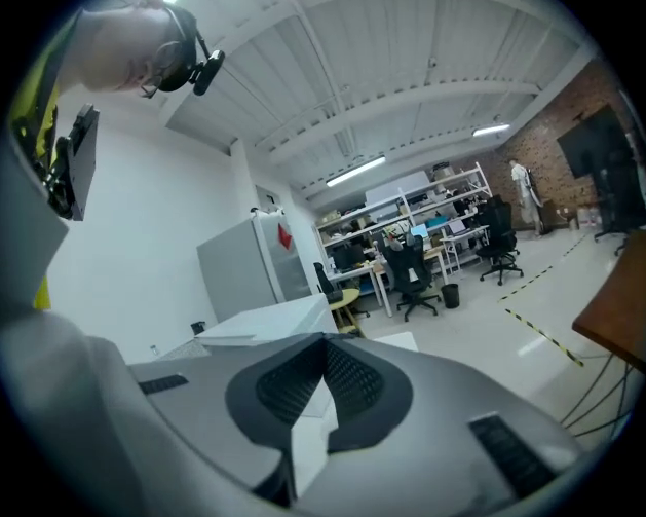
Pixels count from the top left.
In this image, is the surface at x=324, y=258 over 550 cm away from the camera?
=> no
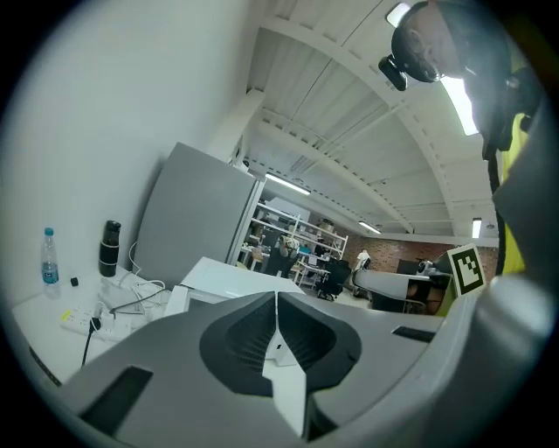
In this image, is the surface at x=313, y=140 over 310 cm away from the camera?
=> no
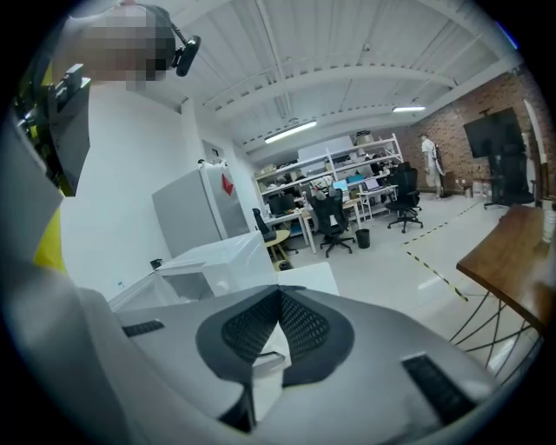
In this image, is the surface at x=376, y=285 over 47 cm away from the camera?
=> yes
